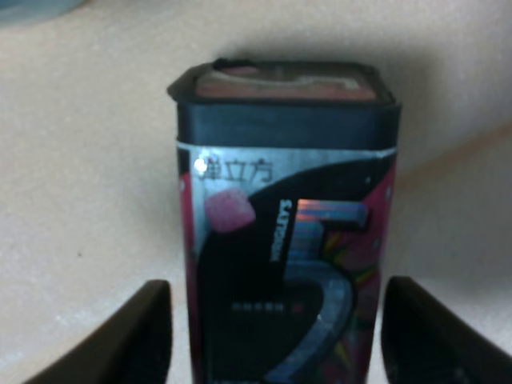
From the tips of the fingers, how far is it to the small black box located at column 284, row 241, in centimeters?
3 cm.
